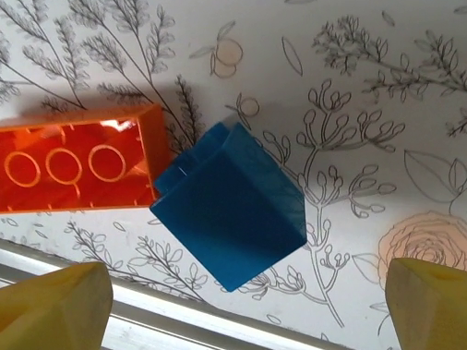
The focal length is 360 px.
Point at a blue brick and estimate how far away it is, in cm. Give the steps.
Position in the image: (228, 204)
Edge pixels: (184, 152), (278, 262)
Span in pixels = sqrt((278 - 184)^2 + (262 - 152)^2) = 145 px
Real span ≈ 4.4 cm
Distance from the camera = focal length * real span / span in pixels = 360 * 4.4 / 145 = 10.9 cm
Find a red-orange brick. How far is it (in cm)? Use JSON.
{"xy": [66, 169], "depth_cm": 12.6}
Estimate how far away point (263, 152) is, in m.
0.13
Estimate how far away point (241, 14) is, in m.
0.12
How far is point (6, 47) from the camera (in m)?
0.13
